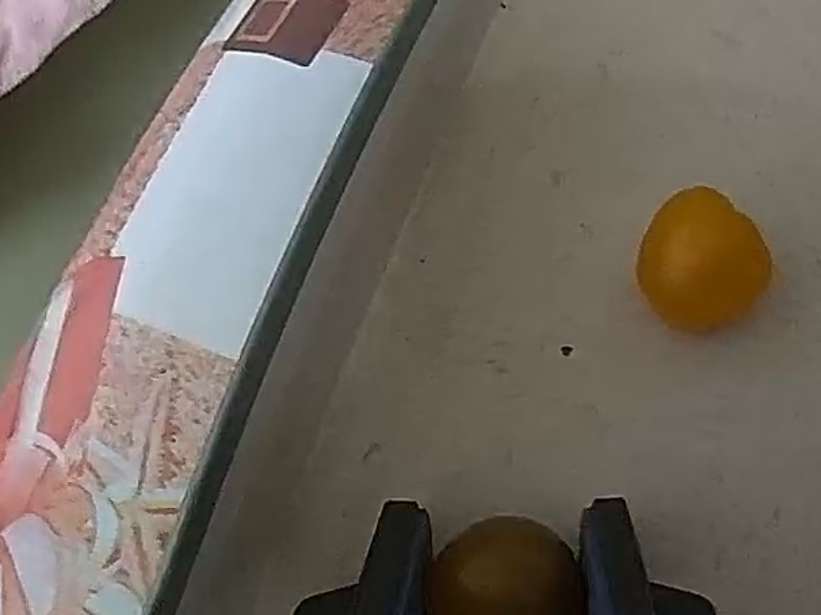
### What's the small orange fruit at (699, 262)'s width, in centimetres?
2.2 cm

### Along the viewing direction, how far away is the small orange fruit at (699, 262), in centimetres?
12.9 cm

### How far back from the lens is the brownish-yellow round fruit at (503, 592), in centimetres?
11.0 cm

